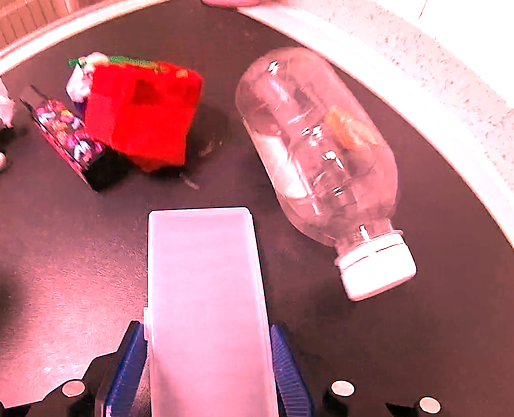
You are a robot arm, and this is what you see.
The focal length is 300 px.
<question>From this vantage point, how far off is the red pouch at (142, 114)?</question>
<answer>5.4 in</answer>
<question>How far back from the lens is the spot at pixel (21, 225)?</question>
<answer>5.4 in</answer>
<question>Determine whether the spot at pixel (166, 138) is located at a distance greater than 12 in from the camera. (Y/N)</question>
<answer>N</answer>
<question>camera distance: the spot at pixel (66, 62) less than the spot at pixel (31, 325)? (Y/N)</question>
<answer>N</answer>
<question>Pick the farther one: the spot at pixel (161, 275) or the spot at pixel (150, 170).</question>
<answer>the spot at pixel (150, 170)</answer>
